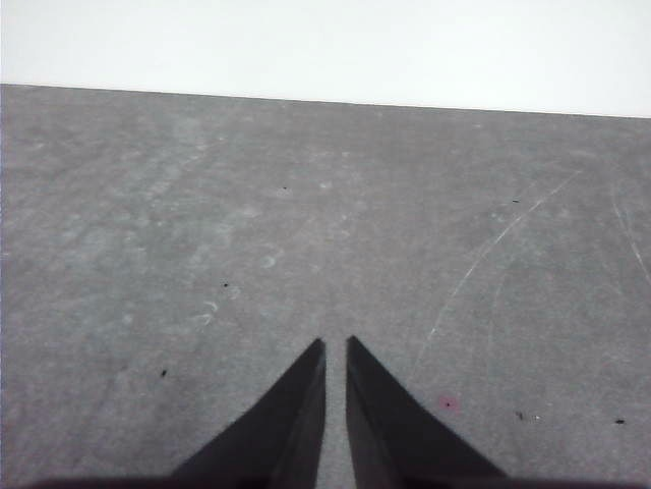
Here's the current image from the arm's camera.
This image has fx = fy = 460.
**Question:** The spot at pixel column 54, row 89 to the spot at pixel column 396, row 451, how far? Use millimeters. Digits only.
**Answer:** 823

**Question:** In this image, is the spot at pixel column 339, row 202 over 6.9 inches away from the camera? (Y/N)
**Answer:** Y

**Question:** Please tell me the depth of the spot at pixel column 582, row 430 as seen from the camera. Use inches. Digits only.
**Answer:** 9.5

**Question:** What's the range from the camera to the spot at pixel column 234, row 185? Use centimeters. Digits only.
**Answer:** 46.1

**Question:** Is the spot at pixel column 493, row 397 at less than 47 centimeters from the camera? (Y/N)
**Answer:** Y

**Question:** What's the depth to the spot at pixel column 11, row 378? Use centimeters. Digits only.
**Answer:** 25.3

